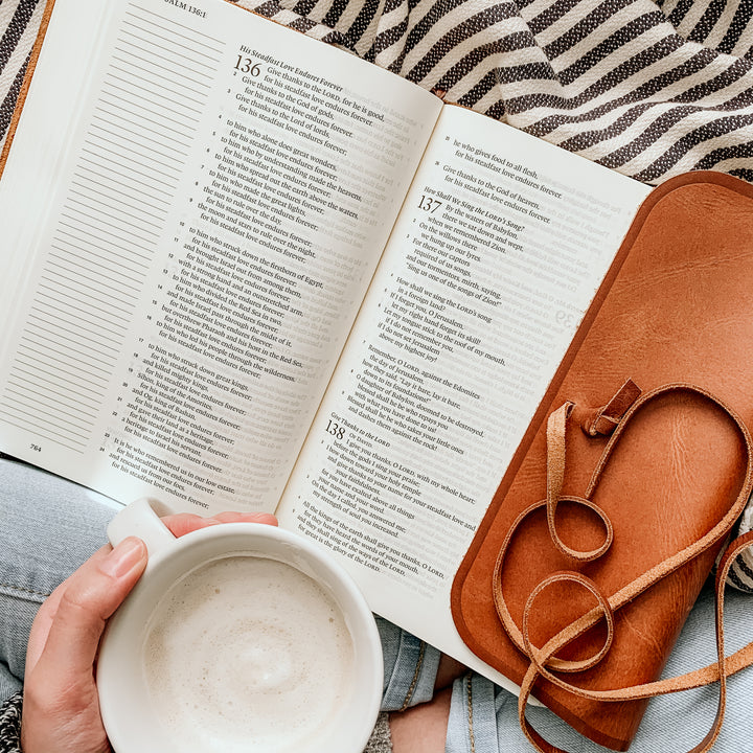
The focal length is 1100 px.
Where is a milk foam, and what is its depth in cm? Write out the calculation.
Location: (246, 658)
Edges: (147, 675), (350, 639)
Span in pixels = √((350 − 147)² + (675 − 639)²) = 206 px
Real span ≈ 7.9 cm
Depth = focal length × real span / span in pixels = 1100 × 7.9 / 206 = 42.2 cm
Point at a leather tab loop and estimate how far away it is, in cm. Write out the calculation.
Location: (611, 411)
Edges: (586, 433), (637, 386)
Span in pixels = √((637 − 586)² + (433 − 386)²) = 69 px
Real span ≈ 2.8 cm
Depth = focal length × real span / span in pixels = 1100 × 2.8 / 69 = 44.6 cm
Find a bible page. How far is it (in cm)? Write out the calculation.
Location: (455, 362)
Edges: (367, 596), (539, 140)
Span in pixels = √((539 − 367)² + (596 − 140)²) = 487 px
Real span ≈ 20.6 cm
Depth = focal length × real span / span in pixels = 1100 × 20.6 / 487 = 46.5 cm
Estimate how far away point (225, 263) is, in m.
0.462
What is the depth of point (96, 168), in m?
0.464
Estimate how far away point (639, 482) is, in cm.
44.7
